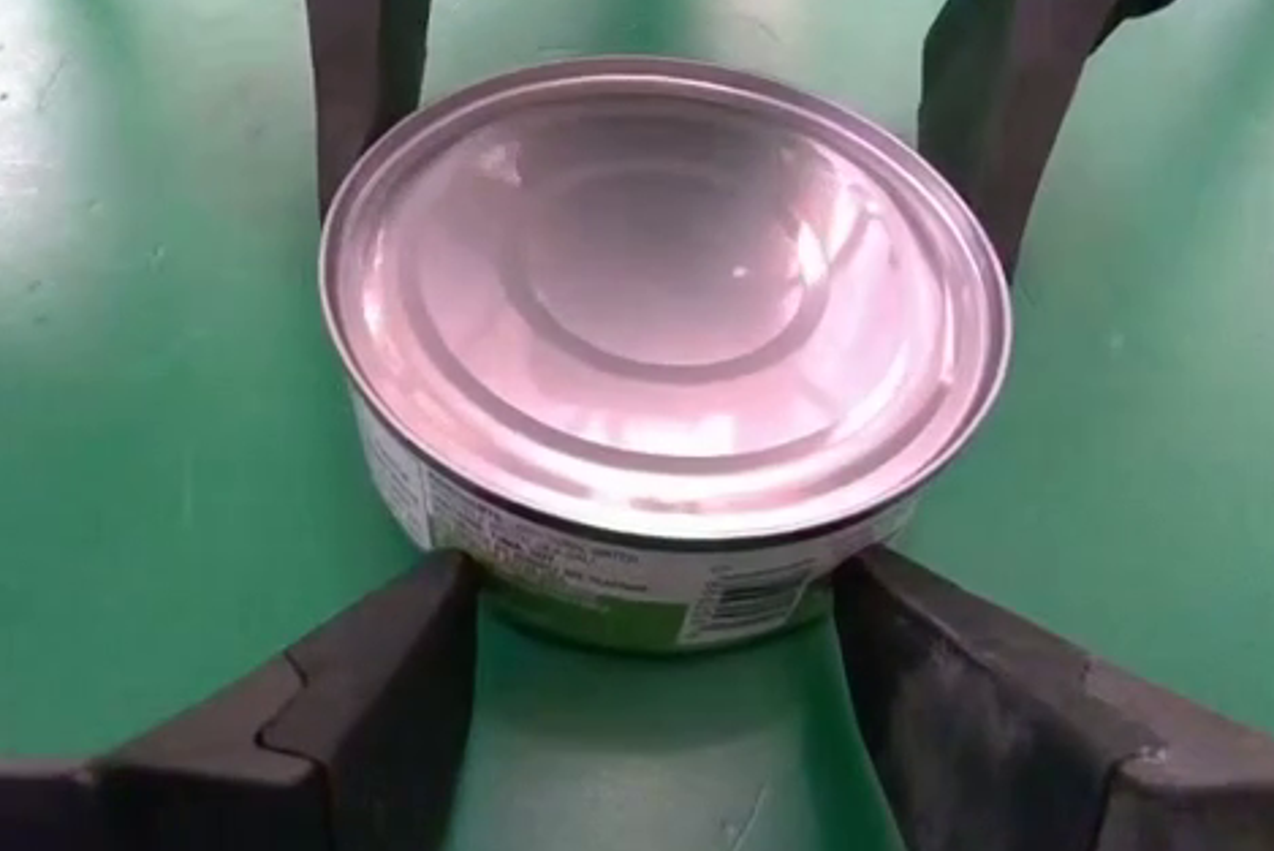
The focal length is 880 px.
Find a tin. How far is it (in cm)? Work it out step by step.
Pixel: (669, 300)
Edge pixels: (390, 130), (895, 529)
Apparent span = √((895 − 390)² + (529 − 130)²) = 644 px
Real span ≈ 7.9 cm
Distance = focal length × real span / apparent span = 880 × 7.9 / 644 = 10.8 cm
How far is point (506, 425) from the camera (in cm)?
9.6
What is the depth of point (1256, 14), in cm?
23.2
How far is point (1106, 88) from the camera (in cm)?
20.8
